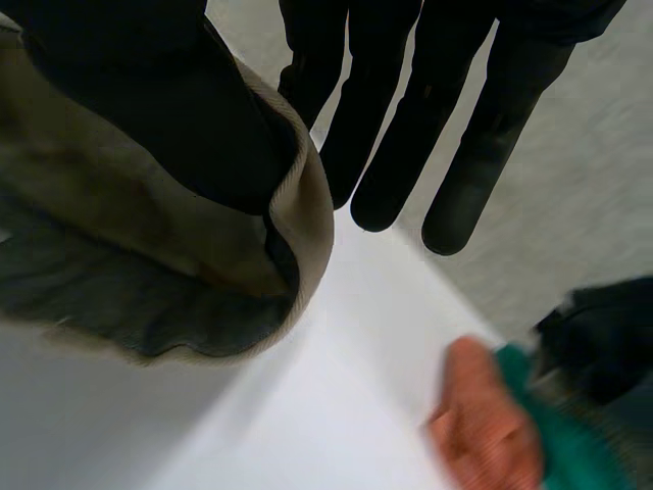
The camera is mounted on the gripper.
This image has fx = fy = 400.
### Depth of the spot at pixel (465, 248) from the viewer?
Approx. 66.0 cm

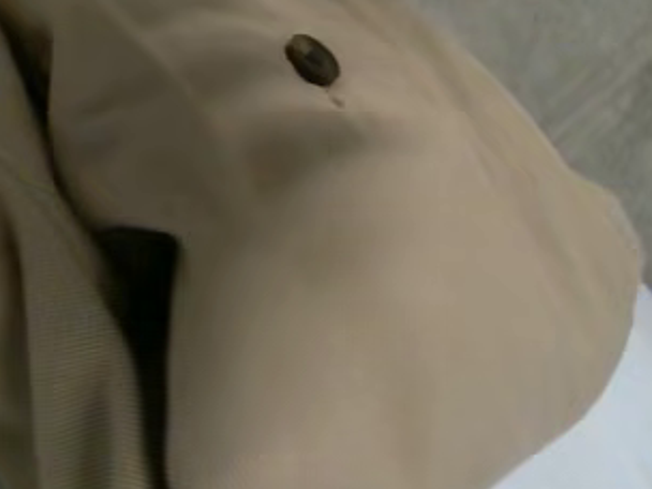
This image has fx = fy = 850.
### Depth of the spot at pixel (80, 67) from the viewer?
Approx. 13.2 cm

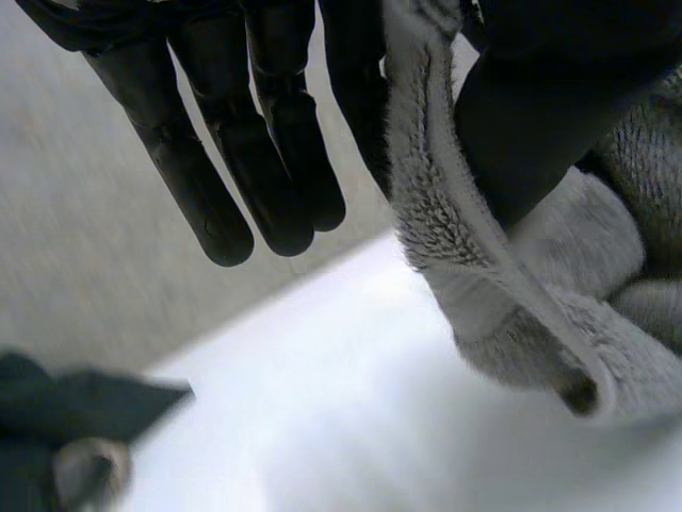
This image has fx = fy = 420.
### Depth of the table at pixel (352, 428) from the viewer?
Approx. 31.0 cm

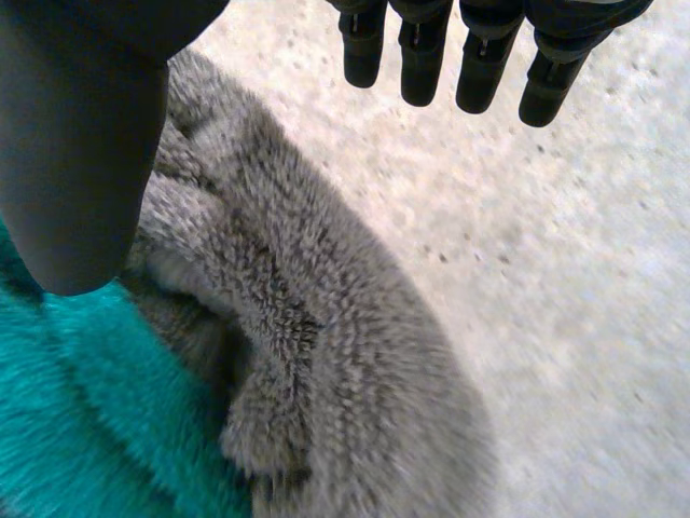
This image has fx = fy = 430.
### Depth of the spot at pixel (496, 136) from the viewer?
Approx. 52.4 cm

